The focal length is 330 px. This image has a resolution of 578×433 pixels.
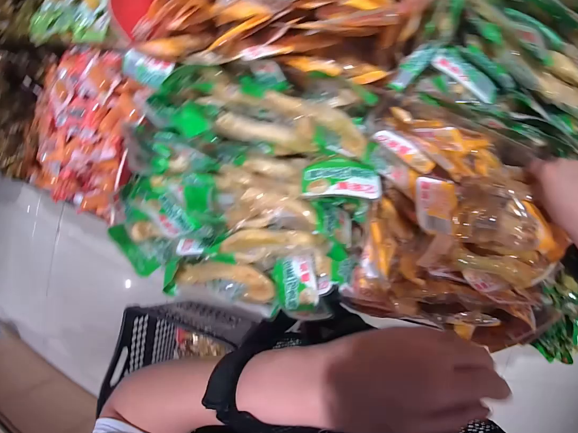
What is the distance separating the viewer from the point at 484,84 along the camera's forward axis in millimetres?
271

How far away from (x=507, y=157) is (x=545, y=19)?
20.0cm

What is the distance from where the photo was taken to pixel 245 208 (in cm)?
33.6

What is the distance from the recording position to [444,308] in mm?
389

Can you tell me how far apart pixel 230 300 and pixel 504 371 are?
1509mm

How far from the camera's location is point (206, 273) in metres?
0.351

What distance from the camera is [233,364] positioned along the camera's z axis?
0.192 meters

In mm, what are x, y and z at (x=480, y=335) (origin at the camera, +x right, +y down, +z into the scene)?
(246, 159, 355)

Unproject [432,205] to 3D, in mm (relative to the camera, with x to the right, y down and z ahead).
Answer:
(157, -13, 336)

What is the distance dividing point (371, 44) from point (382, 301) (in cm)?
29.8

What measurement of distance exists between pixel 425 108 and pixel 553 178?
0.172 metres

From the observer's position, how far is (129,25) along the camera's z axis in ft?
0.976

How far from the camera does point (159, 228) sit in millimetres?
355

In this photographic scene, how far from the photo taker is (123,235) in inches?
13.21

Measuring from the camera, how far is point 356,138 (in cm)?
32.1

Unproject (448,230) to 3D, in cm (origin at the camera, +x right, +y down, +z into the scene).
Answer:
(17.2, 1.5, 32.6)

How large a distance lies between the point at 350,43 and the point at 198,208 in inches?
9.84

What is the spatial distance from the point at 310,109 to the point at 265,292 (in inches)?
8.06
